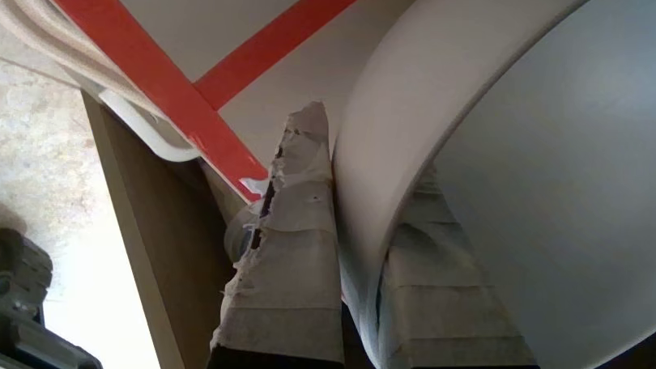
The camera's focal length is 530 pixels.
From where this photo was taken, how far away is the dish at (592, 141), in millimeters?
Approximately 188 mm.
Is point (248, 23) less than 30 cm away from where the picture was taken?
Yes.
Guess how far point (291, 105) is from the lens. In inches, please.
Approximately 5.5 in.
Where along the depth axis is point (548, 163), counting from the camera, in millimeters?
Approximately 195 mm.
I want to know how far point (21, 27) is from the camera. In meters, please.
Approximately 0.186 m.
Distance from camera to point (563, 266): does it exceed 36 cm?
No.
